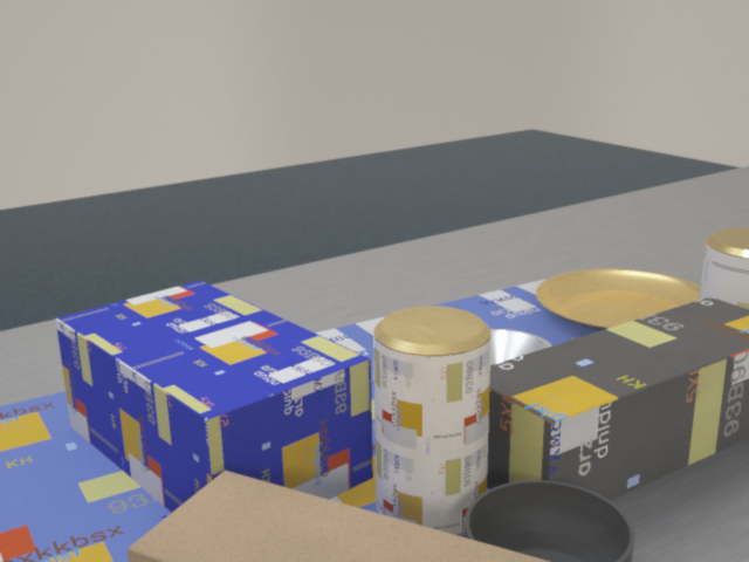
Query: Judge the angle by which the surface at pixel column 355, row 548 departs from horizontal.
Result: around 0°
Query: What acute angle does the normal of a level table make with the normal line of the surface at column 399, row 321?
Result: around 0°
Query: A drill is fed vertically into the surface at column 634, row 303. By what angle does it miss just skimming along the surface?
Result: around 90°
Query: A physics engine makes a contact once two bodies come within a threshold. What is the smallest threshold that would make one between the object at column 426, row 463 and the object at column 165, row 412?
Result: around 2 centimetres
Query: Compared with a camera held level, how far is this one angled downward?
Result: around 19°
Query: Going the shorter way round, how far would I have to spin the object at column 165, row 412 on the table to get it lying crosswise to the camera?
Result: around 49°
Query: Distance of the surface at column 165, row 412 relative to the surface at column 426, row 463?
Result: around 15 centimetres
